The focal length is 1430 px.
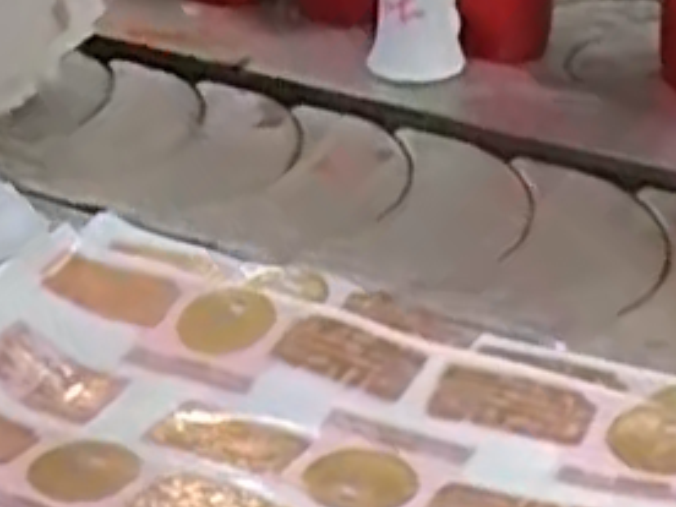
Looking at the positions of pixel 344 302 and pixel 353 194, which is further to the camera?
pixel 353 194

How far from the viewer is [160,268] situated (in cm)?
63.2

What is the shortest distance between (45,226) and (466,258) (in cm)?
21.5

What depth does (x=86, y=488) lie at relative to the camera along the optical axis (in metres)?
0.519

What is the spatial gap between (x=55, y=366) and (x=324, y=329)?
11.0 centimetres

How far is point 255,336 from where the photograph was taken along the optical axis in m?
0.589

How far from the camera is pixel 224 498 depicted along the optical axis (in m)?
0.505

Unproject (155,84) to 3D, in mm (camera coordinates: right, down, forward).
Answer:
(-115, -106, 895)

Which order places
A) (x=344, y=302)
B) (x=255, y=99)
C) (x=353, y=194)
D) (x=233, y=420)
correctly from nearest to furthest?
(x=233, y=420)
(x=344, y=302)
(x=353, y=194)
(x=255, y=99)

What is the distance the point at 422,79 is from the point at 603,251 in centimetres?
21.0

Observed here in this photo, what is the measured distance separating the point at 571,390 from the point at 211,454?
138mm

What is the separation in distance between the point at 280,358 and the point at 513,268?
173 mm

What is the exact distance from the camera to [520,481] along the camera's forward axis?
20.08 inches

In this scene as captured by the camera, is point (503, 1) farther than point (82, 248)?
Yes

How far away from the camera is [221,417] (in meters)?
0.550

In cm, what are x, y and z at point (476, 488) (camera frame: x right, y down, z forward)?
(4.9, 8.3, 50.7)

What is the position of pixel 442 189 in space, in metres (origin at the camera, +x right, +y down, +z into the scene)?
(0.057, -0.035, 0.782)

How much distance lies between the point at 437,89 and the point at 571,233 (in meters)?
0.183

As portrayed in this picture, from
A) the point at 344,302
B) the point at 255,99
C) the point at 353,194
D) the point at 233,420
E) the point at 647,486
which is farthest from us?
the point at 255,99

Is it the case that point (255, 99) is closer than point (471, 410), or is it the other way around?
point (471, 410)

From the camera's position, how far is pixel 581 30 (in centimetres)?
97.9

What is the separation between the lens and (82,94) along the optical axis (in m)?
0.898

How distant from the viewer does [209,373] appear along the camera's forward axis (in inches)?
22.69
